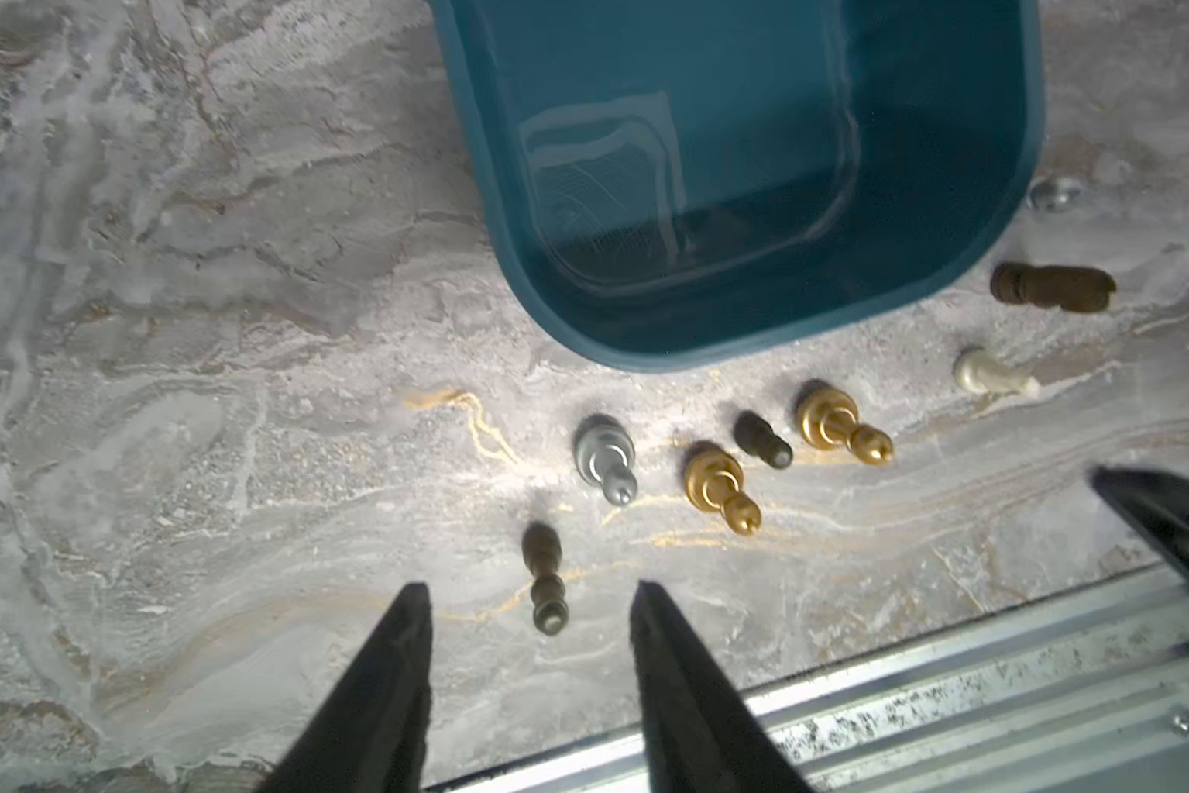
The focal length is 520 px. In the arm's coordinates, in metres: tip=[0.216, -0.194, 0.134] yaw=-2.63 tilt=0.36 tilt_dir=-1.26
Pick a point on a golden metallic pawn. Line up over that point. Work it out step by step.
Golden metallic pawn: pixel (828, 417)
Spot straight below the gripper: (515, 412)
Error right in the image: about 0.128 m
Error up in the image: about -0.001 m
Image right, in the arm's axes = (cos(yaw), sin(yaw)) = (cos(-2.63), sin(-2.63)) = (-0.872, -0.490)
Image up, in the arm's axes = (-sin(yaw), cos(yaw)) = (0.490, -0.872)
Move = error right * image right + error up * image up = 0.128 * (-0.872, -0.490) + (-0.001) * (0.490, -0.872) = (-0.112, -0.062) m
Goal = tip + move = (0.216, -0.194) + (-0.112, -0.062) = (0.104, -0.256) m
Length of the move = sqrt((-0.112)^2 + (-0.062)^2) = 0.128 m
Already lined up (within 0.02 m)? 0.128 >= 0.02, so no
